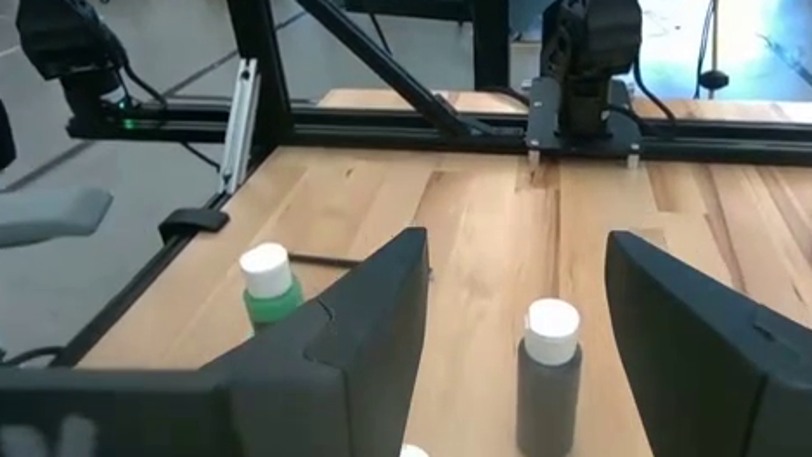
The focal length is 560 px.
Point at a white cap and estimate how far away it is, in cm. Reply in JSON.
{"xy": [551, 338], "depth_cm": 27.2}
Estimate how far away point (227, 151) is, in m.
0.601
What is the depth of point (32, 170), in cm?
240.6
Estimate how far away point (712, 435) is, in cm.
7.0
